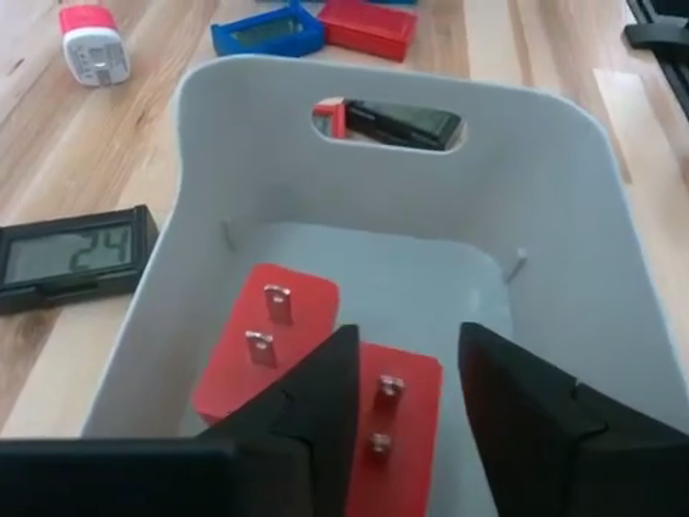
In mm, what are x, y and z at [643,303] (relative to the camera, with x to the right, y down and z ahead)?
(78, 12, 116)

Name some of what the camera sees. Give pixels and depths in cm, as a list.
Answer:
- pale number display [65,259]: 19.5 cm

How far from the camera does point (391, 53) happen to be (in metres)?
0.305

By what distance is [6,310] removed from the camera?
0.189m

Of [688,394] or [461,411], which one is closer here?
[688,394]

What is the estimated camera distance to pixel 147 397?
0.145m

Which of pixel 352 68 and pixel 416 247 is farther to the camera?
pixel 416 247

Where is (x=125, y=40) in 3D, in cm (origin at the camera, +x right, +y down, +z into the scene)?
(-14.0, -14.0, 30.7)

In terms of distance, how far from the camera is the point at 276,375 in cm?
12.1

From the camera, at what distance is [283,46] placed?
29.5cm

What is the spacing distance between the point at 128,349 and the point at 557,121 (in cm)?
15.5

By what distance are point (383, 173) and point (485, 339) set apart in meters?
0.112

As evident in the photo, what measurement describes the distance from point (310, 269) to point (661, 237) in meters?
0.181

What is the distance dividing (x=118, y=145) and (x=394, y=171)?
0.153m

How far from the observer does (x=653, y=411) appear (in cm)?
11.0

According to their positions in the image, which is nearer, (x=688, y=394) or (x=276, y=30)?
(x=688, y=394)

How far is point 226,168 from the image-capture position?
182mm

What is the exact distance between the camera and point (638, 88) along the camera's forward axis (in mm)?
307
